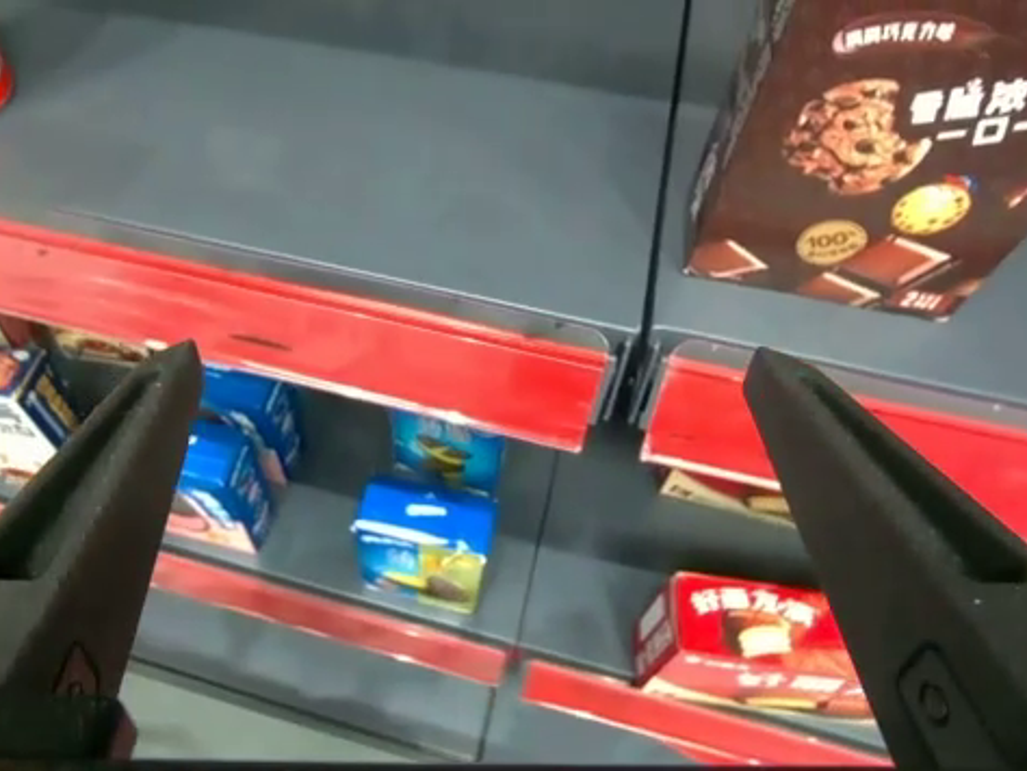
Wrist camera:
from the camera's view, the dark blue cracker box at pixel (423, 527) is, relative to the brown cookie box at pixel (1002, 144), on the left.
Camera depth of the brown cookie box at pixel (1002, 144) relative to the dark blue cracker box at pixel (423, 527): closer.
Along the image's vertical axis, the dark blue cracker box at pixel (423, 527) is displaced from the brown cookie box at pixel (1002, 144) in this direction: down.
